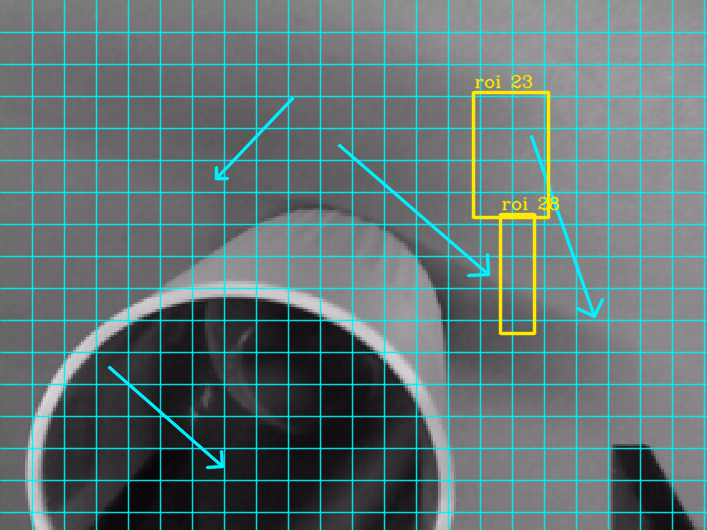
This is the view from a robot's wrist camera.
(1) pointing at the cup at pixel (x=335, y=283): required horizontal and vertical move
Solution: Left by 13 millimeters; up by 42 millimeters
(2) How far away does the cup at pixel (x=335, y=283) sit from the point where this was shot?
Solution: Around 152 millimeters
